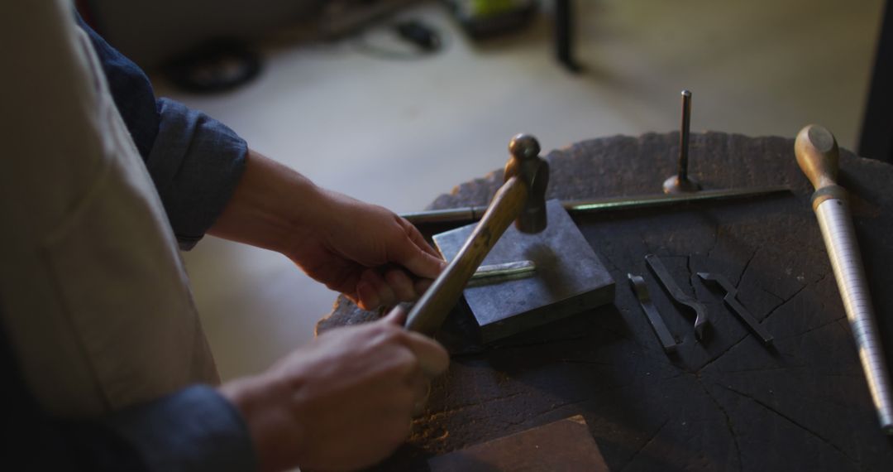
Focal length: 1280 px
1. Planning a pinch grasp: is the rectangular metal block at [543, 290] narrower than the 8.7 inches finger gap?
yep
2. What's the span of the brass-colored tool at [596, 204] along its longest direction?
13.0 inches
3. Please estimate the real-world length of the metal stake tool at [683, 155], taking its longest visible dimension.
3.5 inches
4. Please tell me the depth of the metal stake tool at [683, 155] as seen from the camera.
43.0 inches
